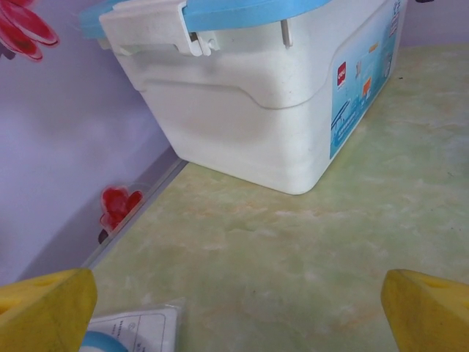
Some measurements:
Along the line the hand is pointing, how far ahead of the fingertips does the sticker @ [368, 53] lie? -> Estimated 22.7 cm.
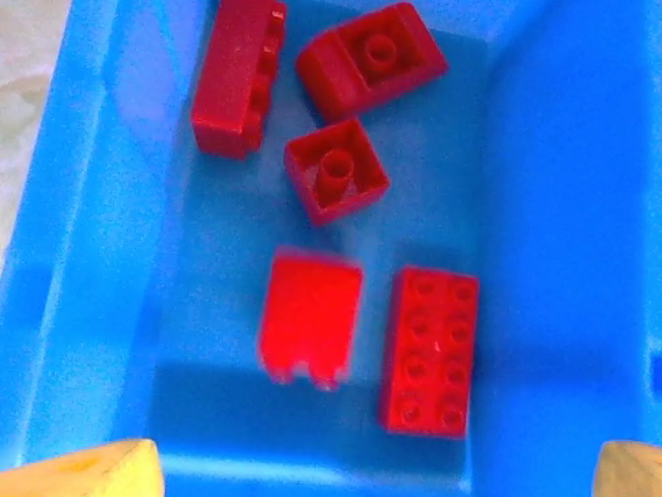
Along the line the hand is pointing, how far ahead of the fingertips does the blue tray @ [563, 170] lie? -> Estimated 10.7 cm.
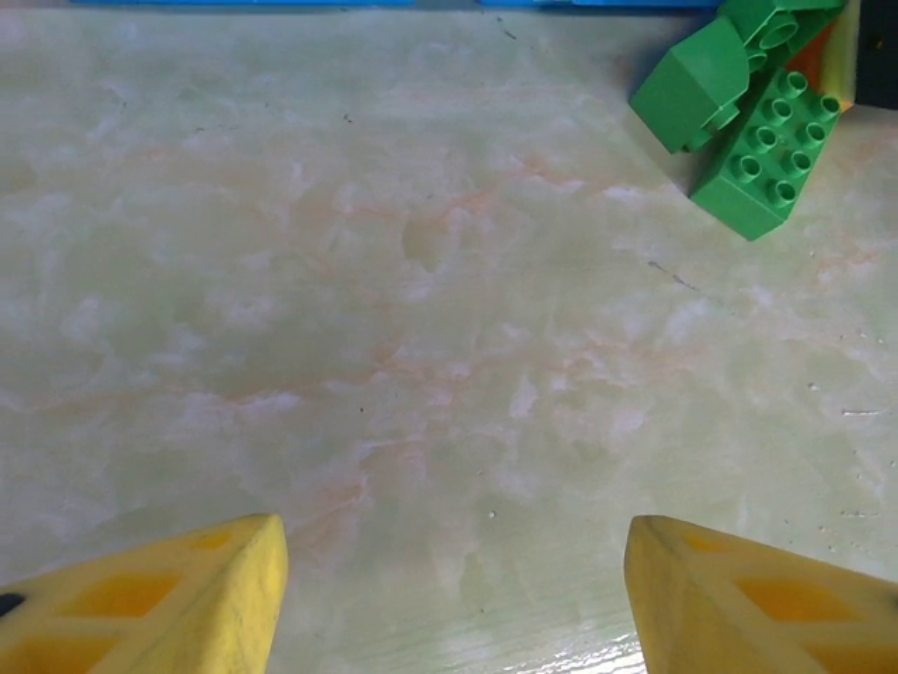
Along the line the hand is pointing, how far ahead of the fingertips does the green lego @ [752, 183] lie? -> Estimated 14.1 cm.
